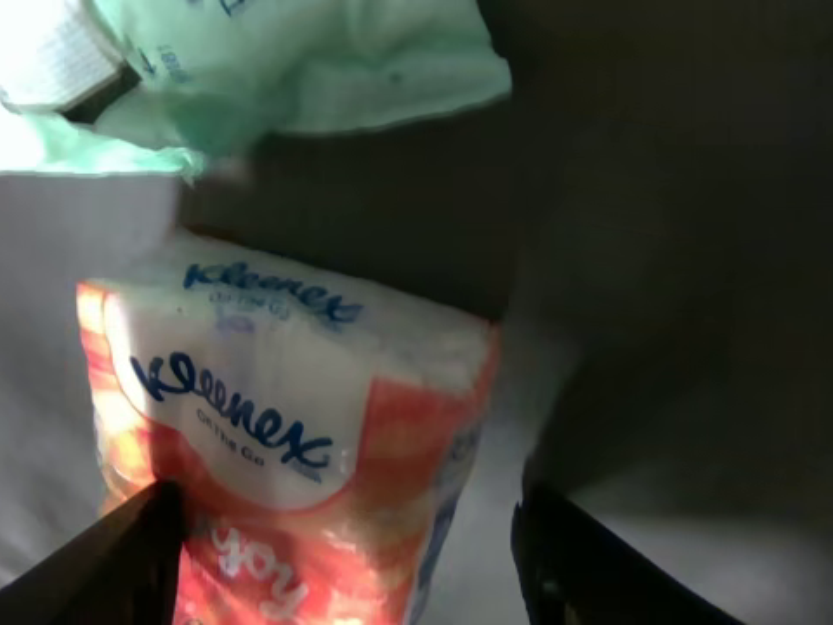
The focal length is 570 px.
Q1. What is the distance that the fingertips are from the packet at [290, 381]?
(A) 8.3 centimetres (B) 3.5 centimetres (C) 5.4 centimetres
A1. B

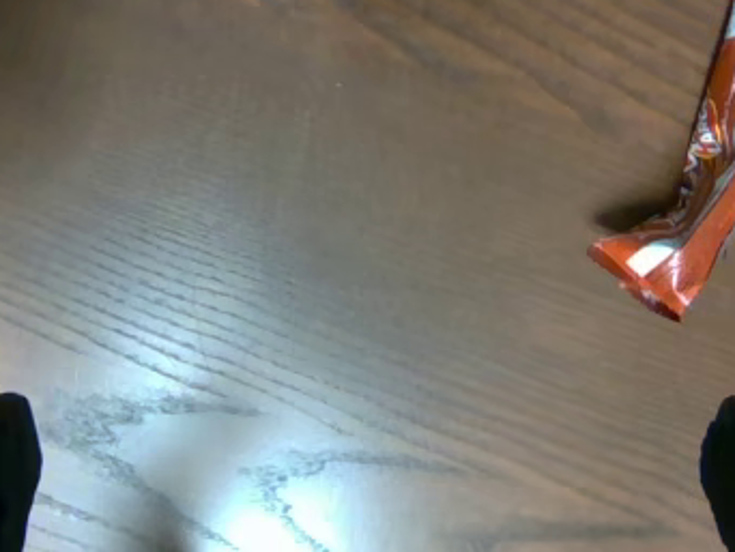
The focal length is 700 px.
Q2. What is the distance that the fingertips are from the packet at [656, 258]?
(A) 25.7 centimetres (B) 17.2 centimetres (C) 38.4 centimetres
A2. A

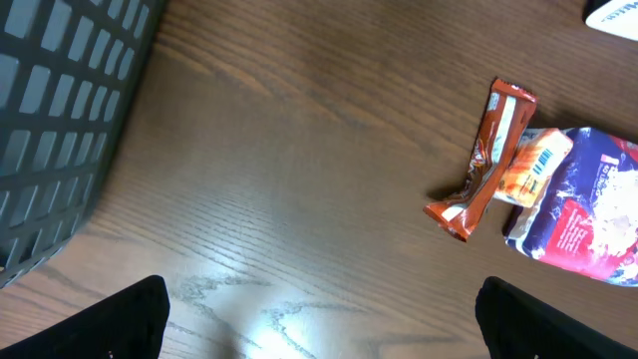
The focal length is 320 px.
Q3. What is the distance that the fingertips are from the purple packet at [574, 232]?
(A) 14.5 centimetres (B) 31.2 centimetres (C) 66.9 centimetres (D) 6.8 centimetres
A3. B

